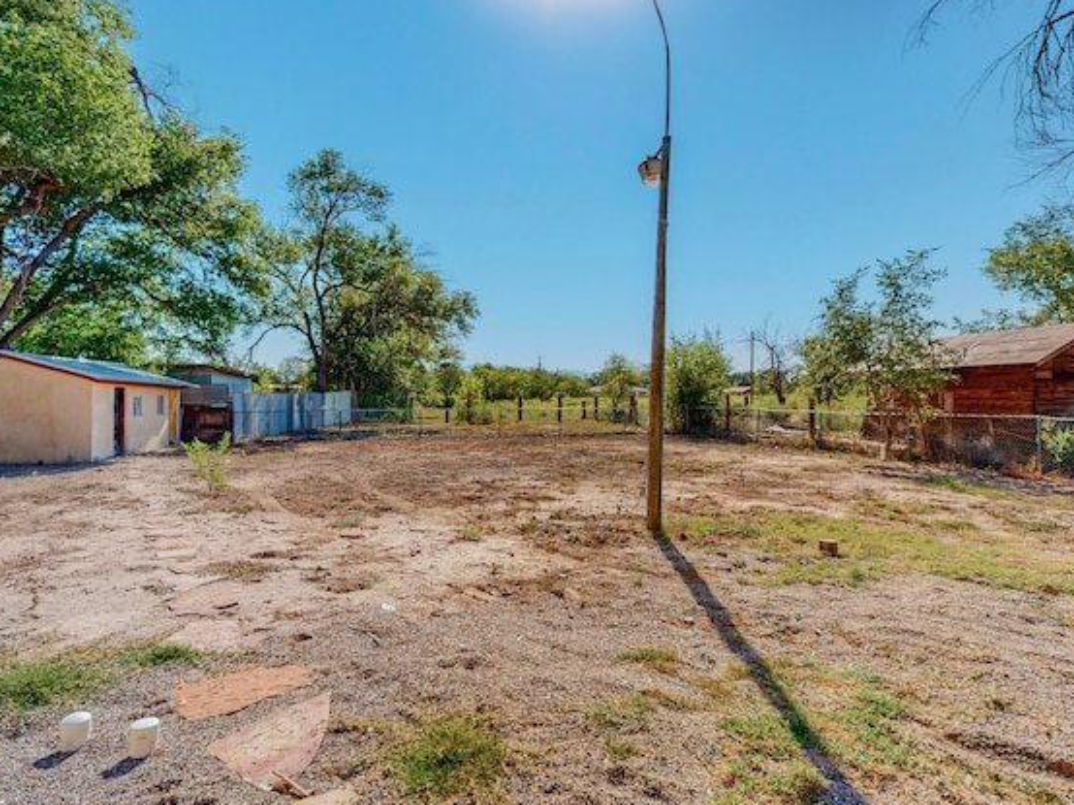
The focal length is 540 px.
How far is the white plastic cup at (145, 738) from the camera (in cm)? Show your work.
Opposite edges: (143, 717), (143, 759)
True span ≈ 16.6 cm
Span in pixels = 759 - 717 = 42 px
Distance from the camera = focal length * true span / span in pixels = 540 * 16.6 / 42 = 213.4 cm
